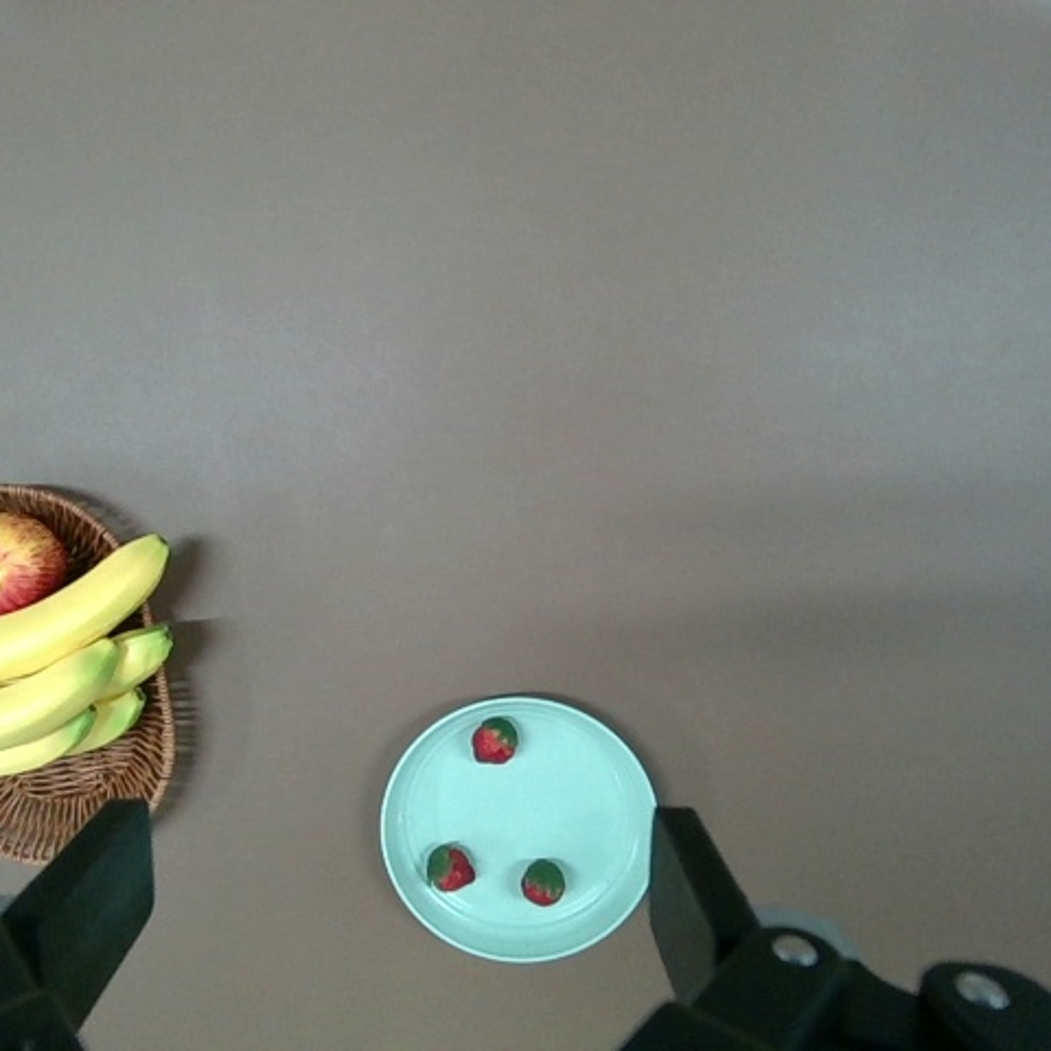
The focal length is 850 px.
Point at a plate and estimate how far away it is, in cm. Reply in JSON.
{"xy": [572, 800], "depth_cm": 62.2}
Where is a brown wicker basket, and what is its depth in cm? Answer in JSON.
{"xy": [22, 815], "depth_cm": 63.4}
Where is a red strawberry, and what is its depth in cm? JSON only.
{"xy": [495, 738], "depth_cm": 59.9}
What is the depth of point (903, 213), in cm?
56.9
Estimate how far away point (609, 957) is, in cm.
63.6
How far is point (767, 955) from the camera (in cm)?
10.4
